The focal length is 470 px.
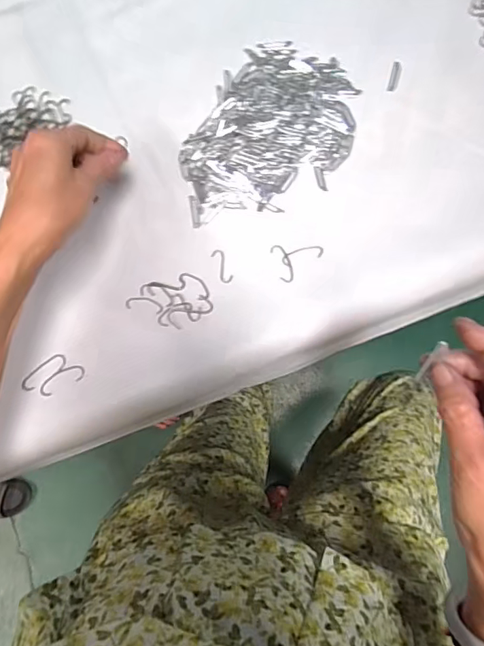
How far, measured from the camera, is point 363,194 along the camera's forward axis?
0.443 m

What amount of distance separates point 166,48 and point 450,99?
28.3cm

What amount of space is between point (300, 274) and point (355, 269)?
5.0 cm

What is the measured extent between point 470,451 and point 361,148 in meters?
0.314

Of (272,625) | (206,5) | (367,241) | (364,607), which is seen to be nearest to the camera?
(272,625)

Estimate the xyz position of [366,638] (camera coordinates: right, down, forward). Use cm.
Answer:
(9.3, 23.8, 35.8)

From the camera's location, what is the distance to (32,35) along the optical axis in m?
0.475

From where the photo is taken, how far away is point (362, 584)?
15.30 inches

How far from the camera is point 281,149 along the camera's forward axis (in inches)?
17.46

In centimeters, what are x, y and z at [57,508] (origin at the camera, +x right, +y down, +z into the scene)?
(-44.3, 44.4, 113.8)

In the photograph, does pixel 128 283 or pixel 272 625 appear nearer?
pixel 272 625

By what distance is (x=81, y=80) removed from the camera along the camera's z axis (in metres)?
0.468

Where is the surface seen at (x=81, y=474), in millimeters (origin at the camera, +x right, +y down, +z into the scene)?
(-382, 361, 1134)

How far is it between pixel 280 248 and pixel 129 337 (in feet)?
0.520

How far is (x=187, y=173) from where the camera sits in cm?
44.8

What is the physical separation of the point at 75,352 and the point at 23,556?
99.6 centimetres

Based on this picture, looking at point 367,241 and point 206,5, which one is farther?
point 206,5

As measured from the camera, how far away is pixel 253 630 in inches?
13.07

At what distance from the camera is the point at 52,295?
1.391 feet

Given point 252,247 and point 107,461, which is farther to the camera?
point 107,461

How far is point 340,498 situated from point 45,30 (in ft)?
1.882

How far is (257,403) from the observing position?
0.752m

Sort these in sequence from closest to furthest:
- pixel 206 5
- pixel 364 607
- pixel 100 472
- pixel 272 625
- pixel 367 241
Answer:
pixel 272 625
pixel 364 607
pixel 367 241
pixel 206 5
pixel 100 472
